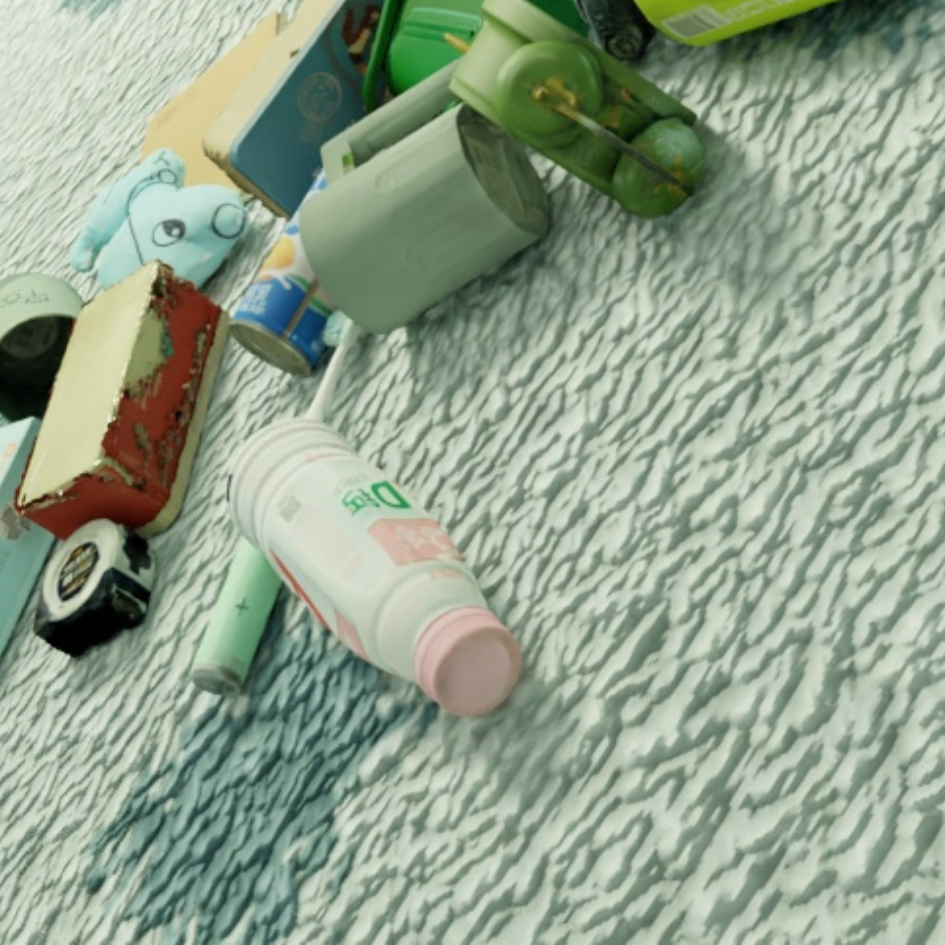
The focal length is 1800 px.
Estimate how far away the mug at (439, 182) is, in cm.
92.8
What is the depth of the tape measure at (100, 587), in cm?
97.9
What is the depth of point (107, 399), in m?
1.016
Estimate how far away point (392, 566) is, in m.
0.748
